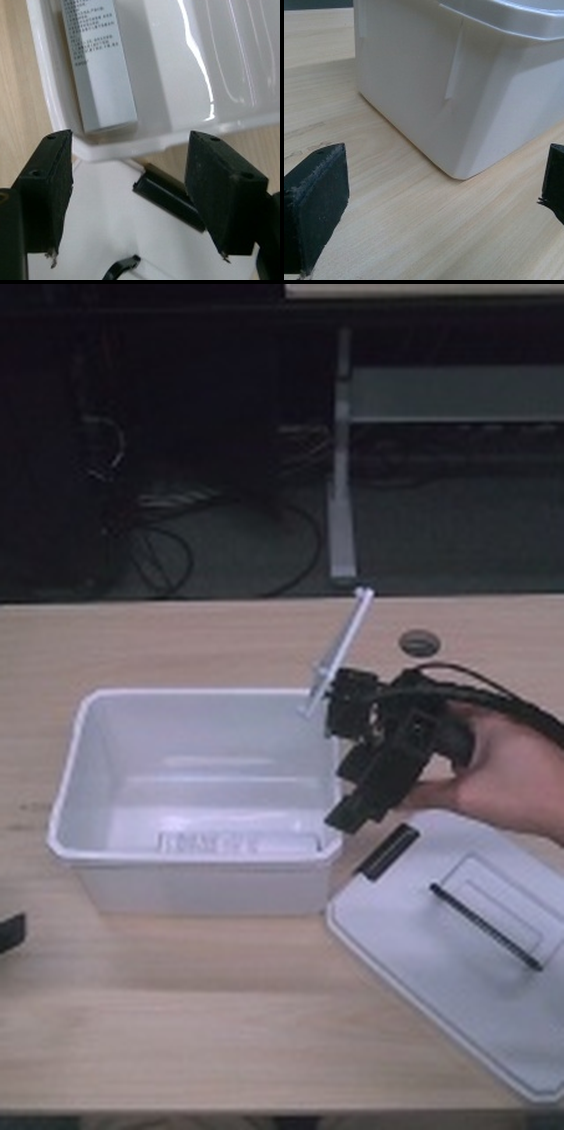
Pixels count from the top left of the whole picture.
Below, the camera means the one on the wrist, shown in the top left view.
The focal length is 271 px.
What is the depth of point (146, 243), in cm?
25.3
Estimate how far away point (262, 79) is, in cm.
25.9
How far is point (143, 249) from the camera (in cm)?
25.2
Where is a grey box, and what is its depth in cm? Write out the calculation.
Position in the image: (97, 56)
Edges: (71, 58), (122, 48)
Span in the image = √((122 − 71)² + (58 − 48)²) = 52 px
Real span ≈ 3.4 cm
Depth = focal length × real span ÷ span in the image = 271 × 3.4 ÷ 52 = 17.7 cm
